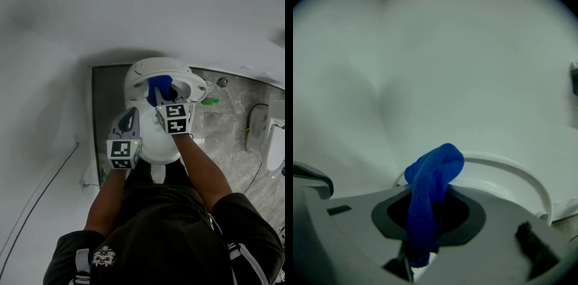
[INFO] d(the plain white wall at (417, 67), the spot at (360, 179)): 28.0 inches
[INFO] lens-to-spot at (425, 149) distance: 18.0 inches
[INFO] depth of the spot at (356, 185): 13.8 inches
